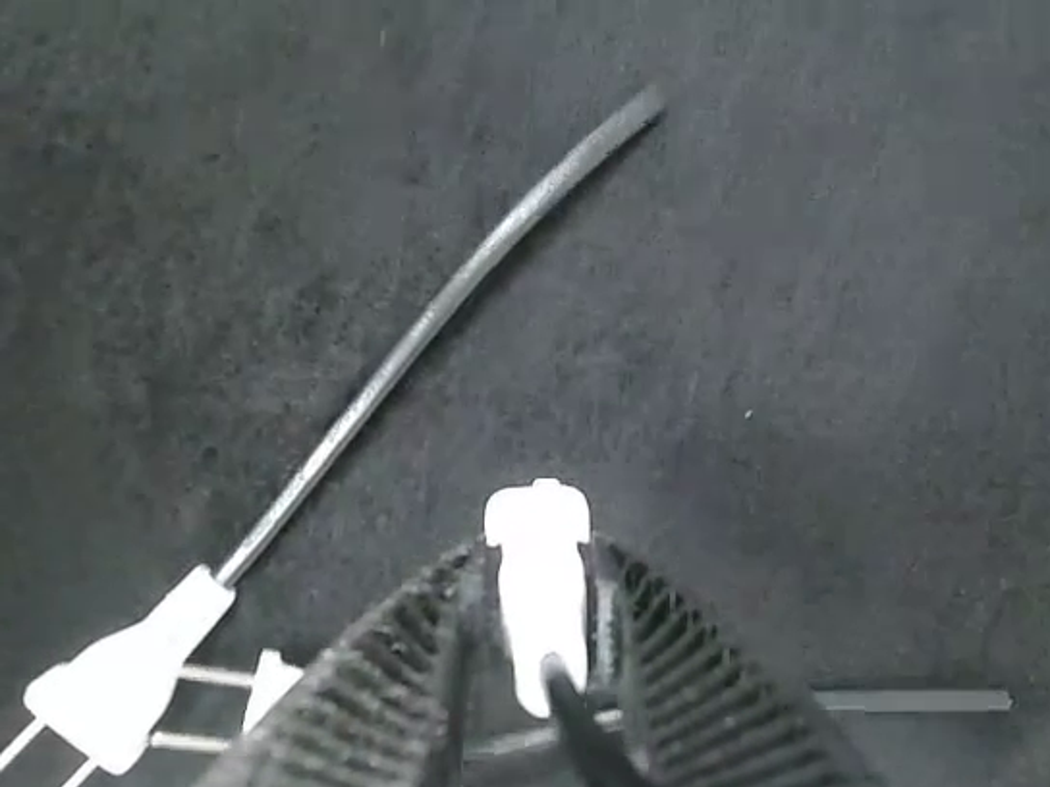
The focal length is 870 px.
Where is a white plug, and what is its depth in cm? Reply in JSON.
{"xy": [537, 521], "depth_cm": 13.2}
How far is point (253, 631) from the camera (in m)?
0.181
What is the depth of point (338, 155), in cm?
16.8
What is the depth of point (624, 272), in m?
0.177
